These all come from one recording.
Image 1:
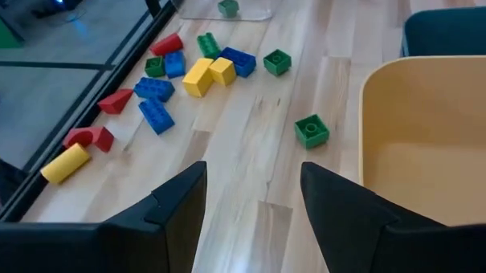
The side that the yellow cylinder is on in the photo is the left.
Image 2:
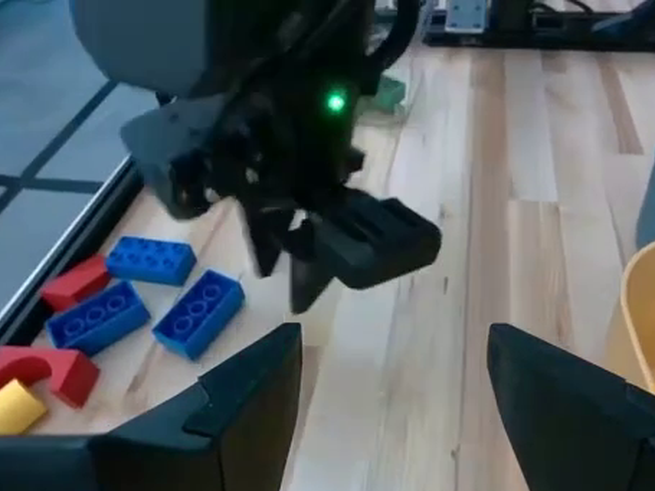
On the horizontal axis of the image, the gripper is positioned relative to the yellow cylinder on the right.
